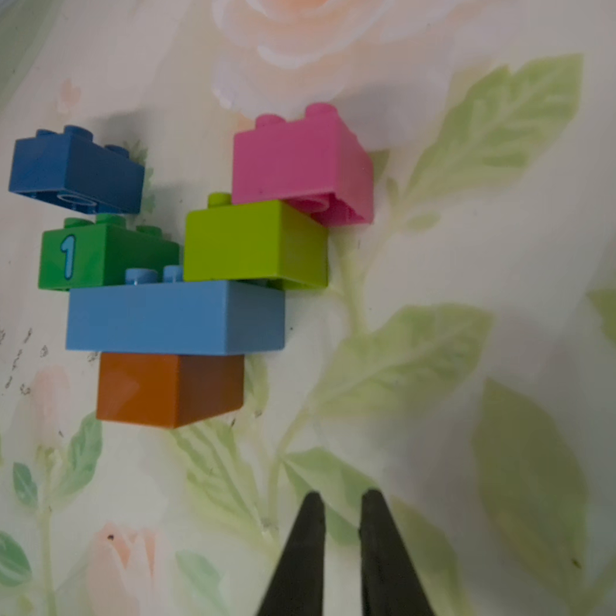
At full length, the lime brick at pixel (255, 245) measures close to four centimetres.
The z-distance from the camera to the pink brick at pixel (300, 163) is ten centimetres.
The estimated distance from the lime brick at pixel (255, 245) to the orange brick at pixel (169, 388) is five centimetres.
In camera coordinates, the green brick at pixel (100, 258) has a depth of thirteen centimetres.
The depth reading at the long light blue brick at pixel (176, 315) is eleven centimetres.
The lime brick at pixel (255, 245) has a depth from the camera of eleven centimetres.
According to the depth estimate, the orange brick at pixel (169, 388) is eleven centimetres from the camera.
